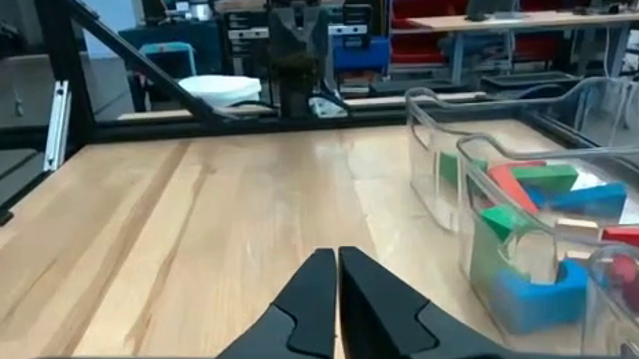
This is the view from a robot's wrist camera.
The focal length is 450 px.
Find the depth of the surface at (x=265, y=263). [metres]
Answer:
0.394 metres
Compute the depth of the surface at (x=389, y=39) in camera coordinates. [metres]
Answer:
3.535 metres
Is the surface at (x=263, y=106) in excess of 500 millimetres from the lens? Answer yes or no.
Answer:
yes
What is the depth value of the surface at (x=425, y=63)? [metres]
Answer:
3.755 metres
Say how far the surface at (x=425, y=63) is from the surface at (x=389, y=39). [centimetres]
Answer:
41.6 centimetres
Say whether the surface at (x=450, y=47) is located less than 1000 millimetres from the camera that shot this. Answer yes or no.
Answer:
no
